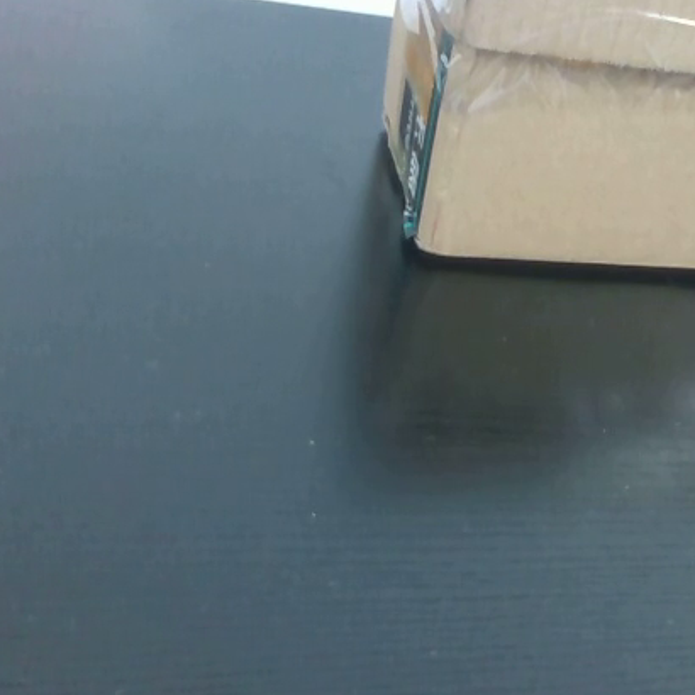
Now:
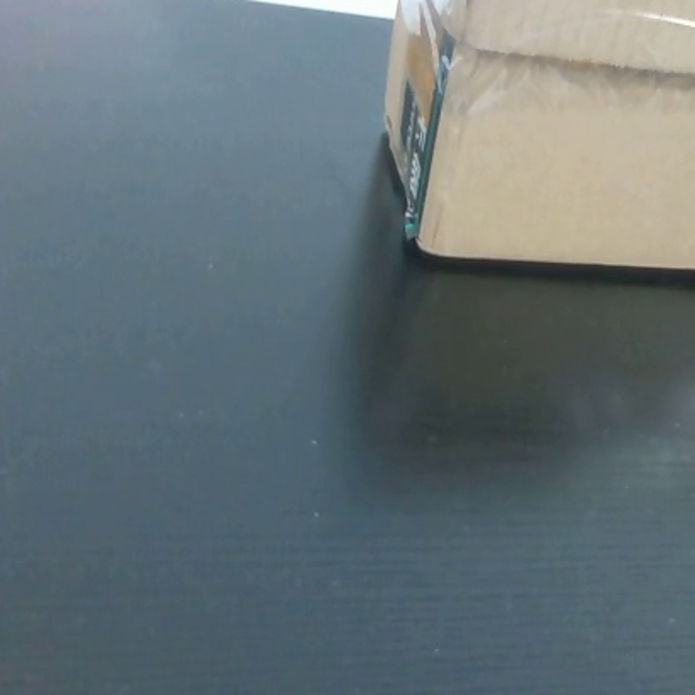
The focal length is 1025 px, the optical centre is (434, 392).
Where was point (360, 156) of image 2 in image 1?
[358, 155]
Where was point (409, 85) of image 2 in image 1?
[408, 83]
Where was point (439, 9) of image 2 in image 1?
[438, 7]
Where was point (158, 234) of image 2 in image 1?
[156, 233]
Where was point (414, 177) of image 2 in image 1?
[412, 175]
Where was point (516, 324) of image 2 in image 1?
[515, 323]
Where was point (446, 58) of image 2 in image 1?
[445, 57]
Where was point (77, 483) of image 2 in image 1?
[73, 483]
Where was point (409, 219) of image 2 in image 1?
[407, 218]
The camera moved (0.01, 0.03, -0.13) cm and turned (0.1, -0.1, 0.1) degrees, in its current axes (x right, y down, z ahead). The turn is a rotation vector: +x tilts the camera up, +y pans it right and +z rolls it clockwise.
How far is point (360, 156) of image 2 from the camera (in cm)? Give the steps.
Match in image 1: (358, 155)
Lens distortion: small
With the camera's turn undone = (358, 155) rotated by (-0.1, 0.1, -0.1) degrees = (359, 157)
Shift in x = 359 - 360 = -1 px, too small to triangulate
Depth by eye ≈ 45.9 cm
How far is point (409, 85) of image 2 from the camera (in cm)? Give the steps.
Match in image 1: (408, 83)
Lens distortion: small
With the camera's turn undone = (408, 83) rotated by (-0.1, 0.1, -0.1) degrees = (409, 85)
Shift in x = 409 - 409 = 0 px, too small to triangulate
Depth by eye ≈ 41.7 cm
